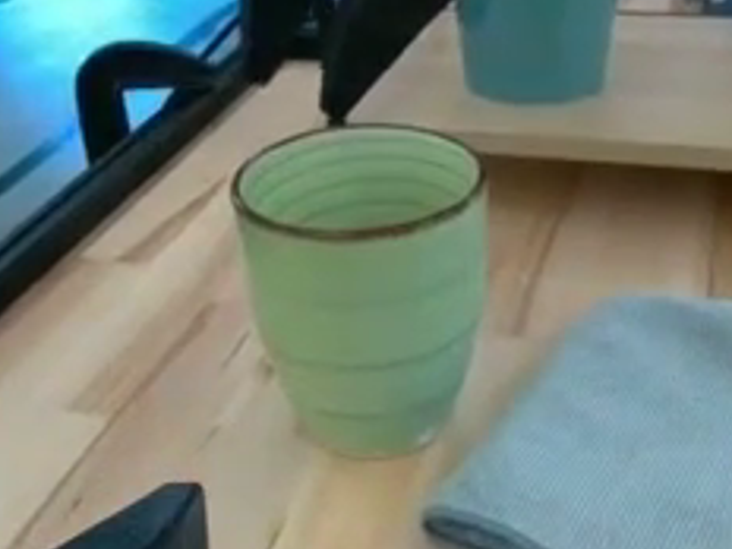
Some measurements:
If this photo were printed across a two-page spread, which page would the teal-blue mug at (534, 7) be on, left or right?
Answer: right
To keep a tool well away from the light green mug at (358, 197), on which side of the teal-blue mug at (534, 7) should it wait, right or left in the image?
Answer: right
